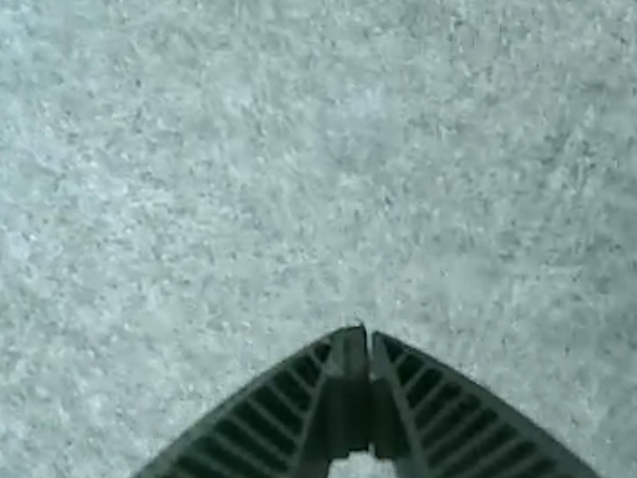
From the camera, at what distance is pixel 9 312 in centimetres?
30.6

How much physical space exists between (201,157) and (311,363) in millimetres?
182

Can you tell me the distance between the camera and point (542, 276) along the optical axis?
10.45 inches

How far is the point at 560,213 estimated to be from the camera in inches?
10.47

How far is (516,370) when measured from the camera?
265 mm

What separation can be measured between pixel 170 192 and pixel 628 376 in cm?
16.9

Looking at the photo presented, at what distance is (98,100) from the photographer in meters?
0.305

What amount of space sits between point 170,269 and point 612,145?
0.521ft

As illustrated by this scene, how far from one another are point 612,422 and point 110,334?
0.174 m

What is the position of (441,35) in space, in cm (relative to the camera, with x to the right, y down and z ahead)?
(4.3, -7.1, 28.0)

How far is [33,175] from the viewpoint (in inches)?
12.13

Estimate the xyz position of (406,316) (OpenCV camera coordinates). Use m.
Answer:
(0.030, 0.026, 0.274)

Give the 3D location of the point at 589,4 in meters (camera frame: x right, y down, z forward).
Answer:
(0.092, -0.080, 0.268)

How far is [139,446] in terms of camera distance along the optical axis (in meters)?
0.291

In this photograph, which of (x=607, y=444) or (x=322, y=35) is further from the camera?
(x=322, y=35)

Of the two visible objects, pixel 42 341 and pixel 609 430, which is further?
pixel 42 341

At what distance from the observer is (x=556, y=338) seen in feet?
0.862

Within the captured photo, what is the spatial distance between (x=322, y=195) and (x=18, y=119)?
0.380 ft

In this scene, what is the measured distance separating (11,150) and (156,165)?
0.178 ft

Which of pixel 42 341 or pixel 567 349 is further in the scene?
pixel 42 341

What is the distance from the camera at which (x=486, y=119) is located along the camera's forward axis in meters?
0.274
